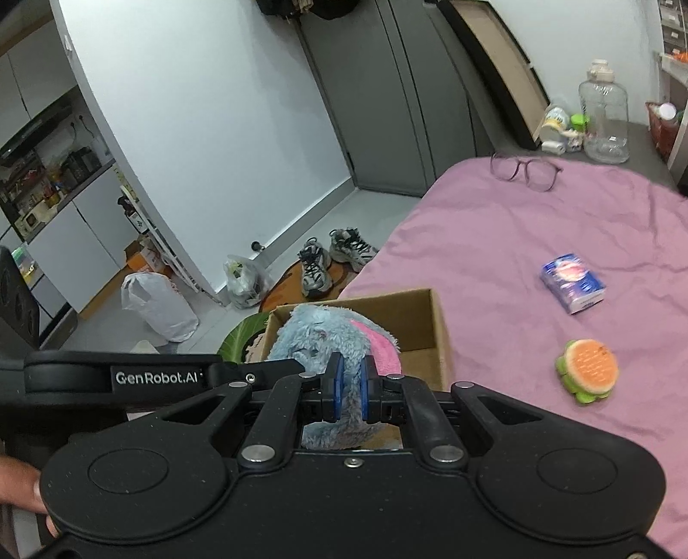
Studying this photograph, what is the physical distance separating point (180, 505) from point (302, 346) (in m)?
0.115

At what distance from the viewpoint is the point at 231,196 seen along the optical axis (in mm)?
1183

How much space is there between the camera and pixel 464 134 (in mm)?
1067

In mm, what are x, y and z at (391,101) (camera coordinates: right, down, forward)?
(157, -745, 1158)

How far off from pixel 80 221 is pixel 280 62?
5.363ft

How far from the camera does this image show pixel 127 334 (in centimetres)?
138.7

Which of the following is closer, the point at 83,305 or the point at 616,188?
the point at 616,188

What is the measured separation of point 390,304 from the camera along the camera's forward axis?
28.1 centimetres

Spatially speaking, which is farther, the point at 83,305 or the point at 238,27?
the point at 83,305

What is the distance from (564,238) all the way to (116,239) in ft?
7.837

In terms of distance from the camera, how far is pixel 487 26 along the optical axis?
0.614 meters

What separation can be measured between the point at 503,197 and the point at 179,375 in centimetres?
48.8

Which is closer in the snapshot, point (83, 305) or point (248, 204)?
point (248, 204)

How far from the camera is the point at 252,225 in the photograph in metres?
1.294

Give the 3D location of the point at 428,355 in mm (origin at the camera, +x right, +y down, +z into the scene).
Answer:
(77, 73, 315)

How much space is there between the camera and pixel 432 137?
1.170 m

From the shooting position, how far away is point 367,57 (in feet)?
3.461

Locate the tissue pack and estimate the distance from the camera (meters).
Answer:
(572, 284), 0.290 meters
